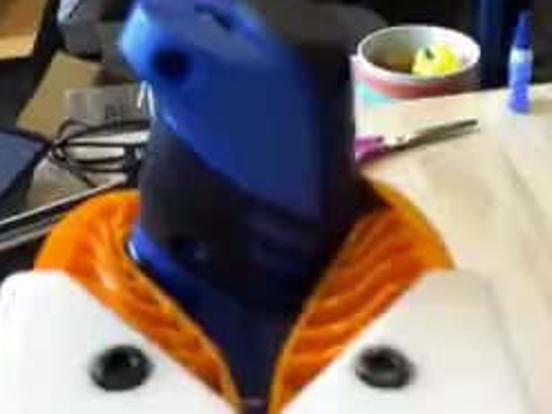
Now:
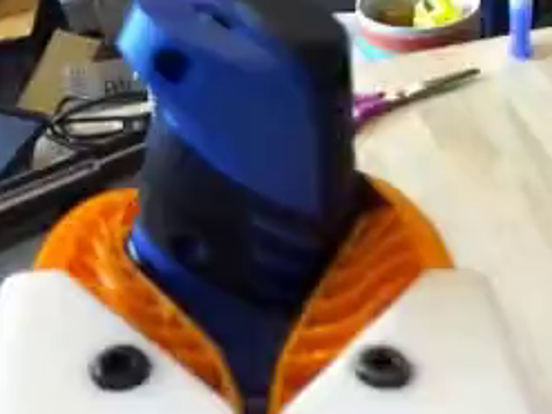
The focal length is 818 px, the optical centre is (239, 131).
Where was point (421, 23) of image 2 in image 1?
[420, 71]
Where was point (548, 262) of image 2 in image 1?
[540, 315]
